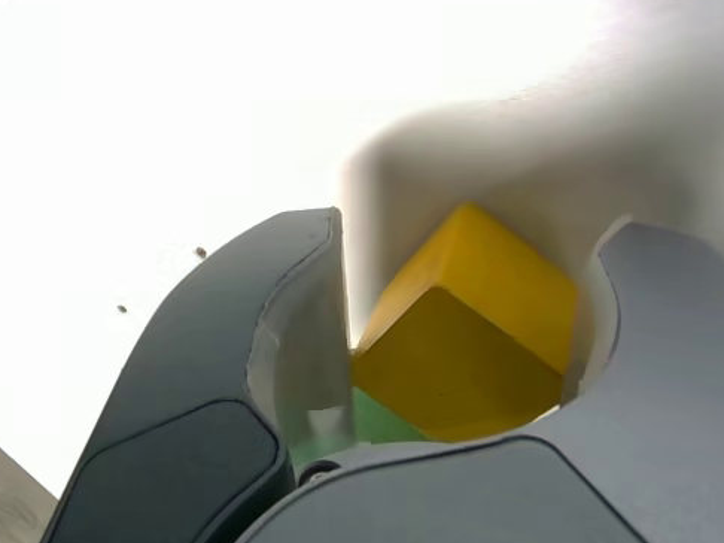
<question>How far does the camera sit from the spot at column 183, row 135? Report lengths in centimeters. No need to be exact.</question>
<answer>18 centimeters.</answer>
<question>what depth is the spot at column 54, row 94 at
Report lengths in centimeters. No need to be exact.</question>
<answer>19 centimeters.</answer>
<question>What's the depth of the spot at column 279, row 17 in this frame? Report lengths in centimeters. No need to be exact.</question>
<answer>15 centimeters.</answer>
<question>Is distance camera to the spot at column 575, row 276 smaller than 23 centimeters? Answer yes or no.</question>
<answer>Yes.</answer>
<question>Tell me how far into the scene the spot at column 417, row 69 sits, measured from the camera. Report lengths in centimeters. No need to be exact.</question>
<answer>14 centimeters.</answer>
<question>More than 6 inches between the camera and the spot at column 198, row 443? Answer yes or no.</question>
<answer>No.</answer>
